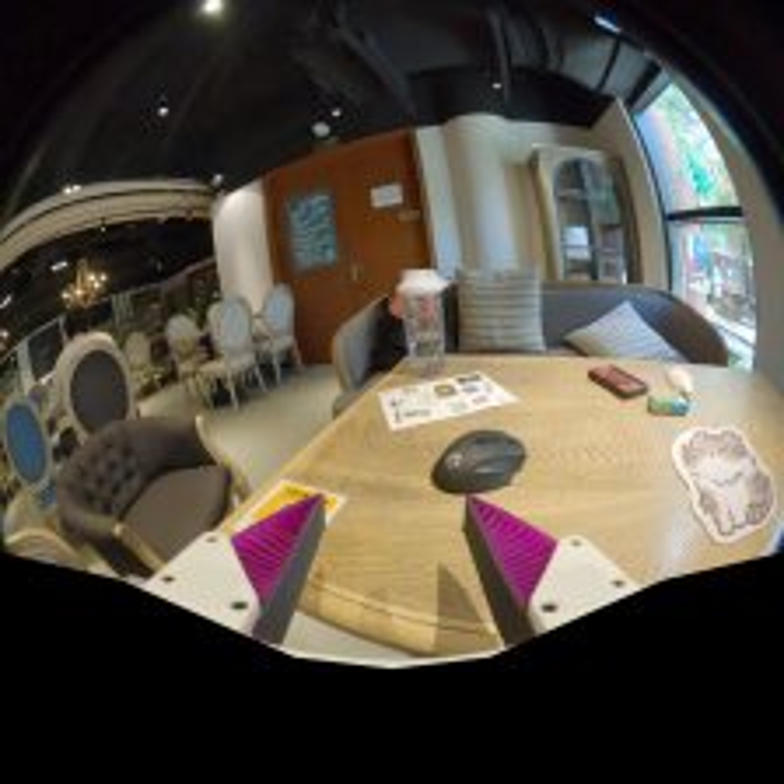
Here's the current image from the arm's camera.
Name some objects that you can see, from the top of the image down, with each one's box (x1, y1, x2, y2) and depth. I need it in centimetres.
- white printed paper: [371, 186, 402, 210], 268.9 cm
- striped cushion: [458, 270, 546, 354], 139.1 cm
- clear plastic bottle: [396, 270, 448, 374], 58.5 cm
- white wooden chair: [256, 284, 304, 385], 320.7 cm
- white wooden chair: [196, 298, 266, 410], 250.6 cm
- striped cushion: [564, 301, 686, 360], 110.7 cm
- white wooden chair: [164, 315, 206, 399], 294.5 cm
- white wooden chair: [122, 329, 161, 396], 333.9 cm
- white printed paper: [378, 371, 518, 430], 55.0 cm
- black computer mouse: [430, 430, 525, 494], 32.1 cm
- yellow card: [231, 480, 346, 532], 35.0 cm

